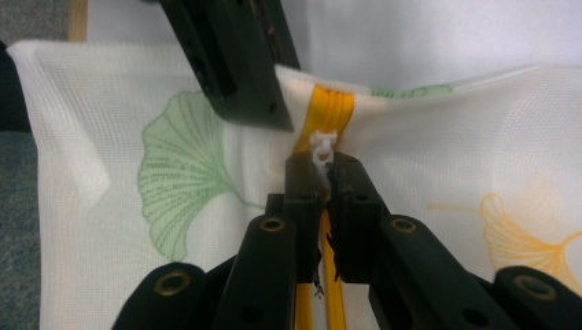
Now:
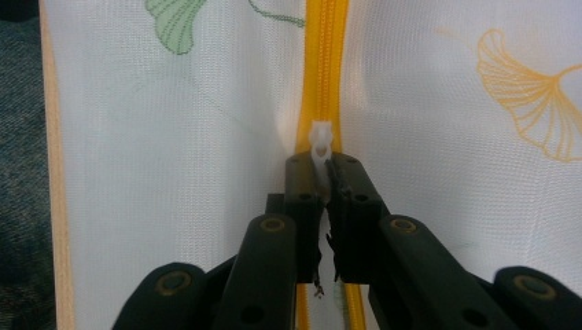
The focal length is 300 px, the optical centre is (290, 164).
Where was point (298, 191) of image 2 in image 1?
on the gripper
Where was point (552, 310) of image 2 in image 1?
on the gripper
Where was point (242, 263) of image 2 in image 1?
on the gripper
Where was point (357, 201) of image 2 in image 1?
on the gripper
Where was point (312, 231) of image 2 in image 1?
on the gripper
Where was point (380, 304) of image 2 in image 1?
on the gripper
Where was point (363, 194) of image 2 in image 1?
on the gripper
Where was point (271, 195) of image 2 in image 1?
on the gripper
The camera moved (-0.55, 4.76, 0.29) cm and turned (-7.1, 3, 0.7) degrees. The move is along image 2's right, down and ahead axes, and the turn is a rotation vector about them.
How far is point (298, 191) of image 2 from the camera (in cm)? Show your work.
Match in image 1: it moves with the camera, so can't triangulate
Depth by eye ≈ 8.0 cm
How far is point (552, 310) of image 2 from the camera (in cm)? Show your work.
Match in image 1: it moves with the camera, so can't triangulate
Depth by eye ≈ 5.0 cm
